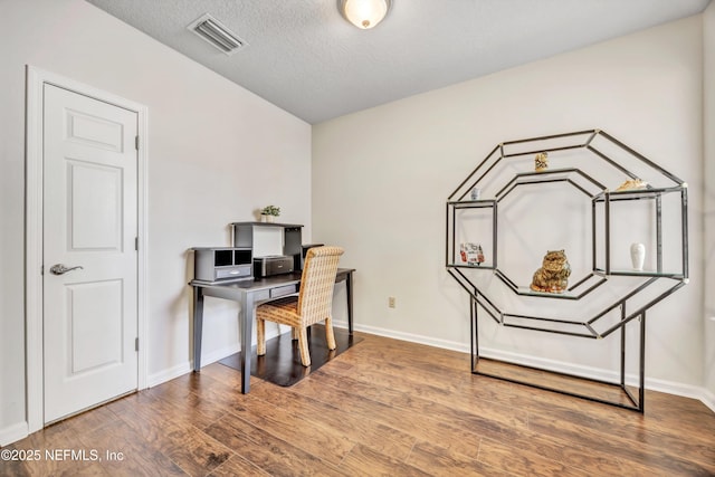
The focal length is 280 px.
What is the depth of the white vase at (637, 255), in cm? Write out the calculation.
Opposite edges: (638, 242), (638, 271)
Physical size ≈ 18.9 cm
Size in the image = 271 - 242 = 29 px
Depth = focal length · physical size / size in the image = 280 · 18.9 / 29 = 182.5 cm
